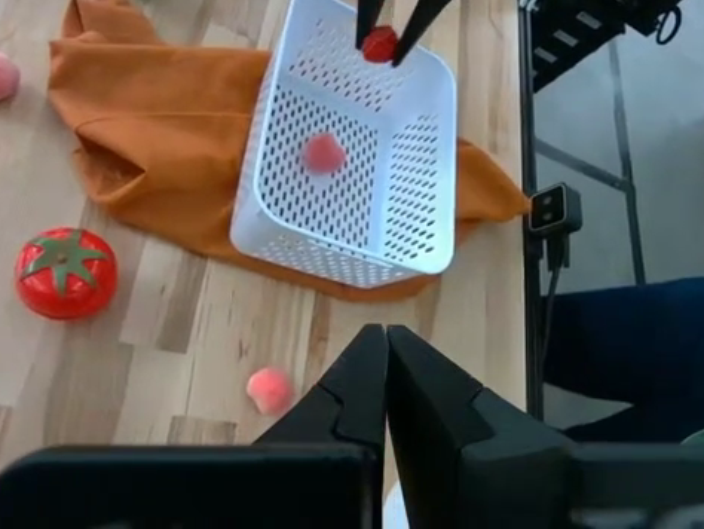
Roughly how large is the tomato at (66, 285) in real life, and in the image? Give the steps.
Physical span: about 5.2 cm
Edge pixels: (66, 228), (66, 318)
Apparent span = 318 - 228 = 90 px
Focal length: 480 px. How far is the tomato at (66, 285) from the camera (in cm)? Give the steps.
Depth = focal length * physical span / apparent span = 480 * 5.2 / 90 = 27.7 cm
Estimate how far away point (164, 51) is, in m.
0.361
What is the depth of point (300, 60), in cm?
40.6
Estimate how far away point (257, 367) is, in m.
0.353
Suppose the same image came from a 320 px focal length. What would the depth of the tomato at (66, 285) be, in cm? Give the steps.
Depth = focal length * physical span / apparent span = 320 * 5.2 / 90 = 18.5 cm
